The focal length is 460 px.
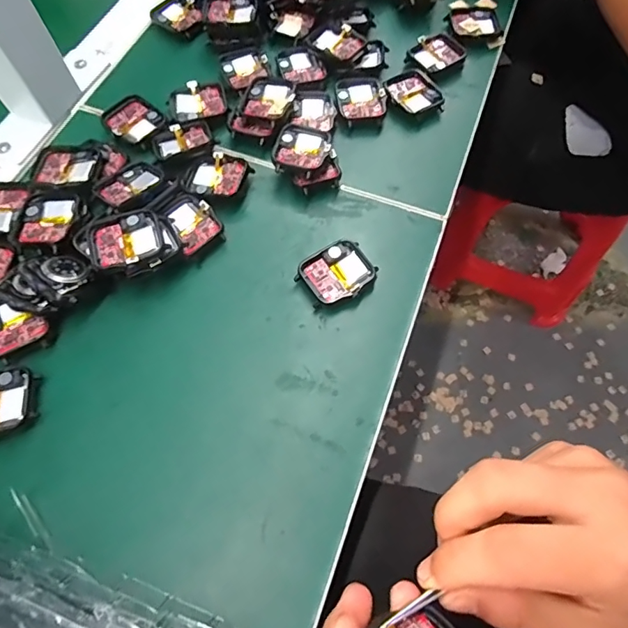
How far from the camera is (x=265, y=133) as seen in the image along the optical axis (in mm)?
342

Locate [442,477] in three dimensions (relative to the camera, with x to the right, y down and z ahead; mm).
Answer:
(263, 336, 941)

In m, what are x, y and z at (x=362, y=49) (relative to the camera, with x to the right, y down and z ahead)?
(0.040, -0.217, 0.373)

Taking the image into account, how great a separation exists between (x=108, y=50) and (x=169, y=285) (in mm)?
235

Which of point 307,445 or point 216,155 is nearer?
point 307,445

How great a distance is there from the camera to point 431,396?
1006 millimetres

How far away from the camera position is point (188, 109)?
356 mm

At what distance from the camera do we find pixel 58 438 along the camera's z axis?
0.27 meters

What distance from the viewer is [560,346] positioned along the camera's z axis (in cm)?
106.9

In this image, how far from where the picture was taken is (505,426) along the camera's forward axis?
979 mm

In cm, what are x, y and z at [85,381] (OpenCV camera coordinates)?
(-13.6, 4.0, 27.9)

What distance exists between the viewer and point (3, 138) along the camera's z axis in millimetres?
351

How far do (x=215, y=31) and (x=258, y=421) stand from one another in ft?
1.07

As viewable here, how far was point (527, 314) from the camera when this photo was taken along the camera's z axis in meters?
1.10

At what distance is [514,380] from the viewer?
1.03m

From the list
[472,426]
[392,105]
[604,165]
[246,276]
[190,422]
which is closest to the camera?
[190,422]

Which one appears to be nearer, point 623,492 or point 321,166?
point 623,492

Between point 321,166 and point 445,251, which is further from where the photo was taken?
point 445,251

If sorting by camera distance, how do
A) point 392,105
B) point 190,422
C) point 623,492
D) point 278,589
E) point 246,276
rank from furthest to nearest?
point 392,105 → point 246,276 → point 190,422 → point 278,589 → point 623,492

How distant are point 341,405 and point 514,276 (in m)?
0.84

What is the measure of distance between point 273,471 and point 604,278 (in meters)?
1.19

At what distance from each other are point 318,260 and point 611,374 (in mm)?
1015

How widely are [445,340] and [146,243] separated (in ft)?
2.91
